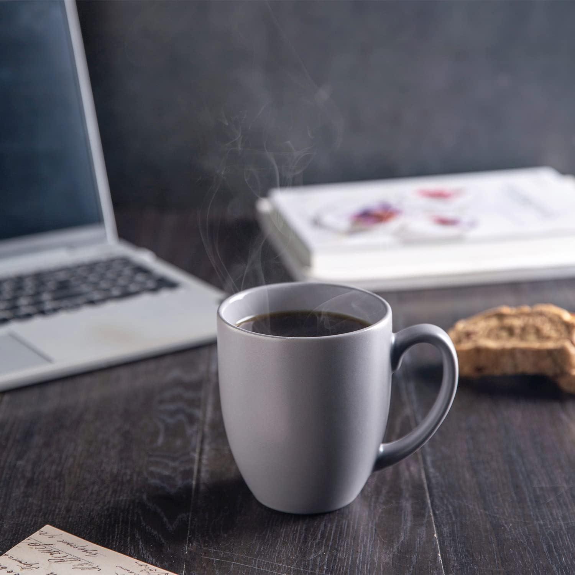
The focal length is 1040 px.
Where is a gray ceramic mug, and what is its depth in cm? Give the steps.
Position in the image: (317, 396)
Endpoints: (276, 508), (357, 289)
Span in pixels = √((357 - 276)² + (508 - 289)²) = 233 px
Real span ≈ 11.5 cm
Distance from the camera = focal length · real span / span in pixels = 1040 · 11.5 / 233 = 51.3 cm
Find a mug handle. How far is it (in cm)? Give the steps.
Position in the image: (441, 401)
Endpoints: (400, 460), (436, 326)
Span in pixels = √((436 - 400)² + (460 - 326)²) = 139 px
Real span ≈ 7.1 cm
Distance from the camera = focal length · real span / span in pixels = 1040 · 7.1 / 139 = 53.1 cm
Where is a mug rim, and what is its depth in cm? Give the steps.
Position in the image: (302, 283)
Endpoints: (217, 309), (390, 311)
Span in pixels = √((390 - 217)² + (311 - 309)²) = 173 px
Real span ≈ 8.7 cm
Distance from the camera = focal length · real span / span in pixels = 1040 · 8.7 / 173 = 52.3 cm
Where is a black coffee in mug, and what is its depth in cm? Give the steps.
Position in the image: (303, 324)
Endpoints: (237, 324), (370, 324)
Span in pixels = 370 - 237 = 133 px
Real span ≈ 6.9 cm
Distance from the camera = focal length · real span / span in pixels = 1040 · 6.9 / 133 = 54.0 cm
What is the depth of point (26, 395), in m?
0.65
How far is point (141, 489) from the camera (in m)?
0.56
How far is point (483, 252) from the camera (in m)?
0.83
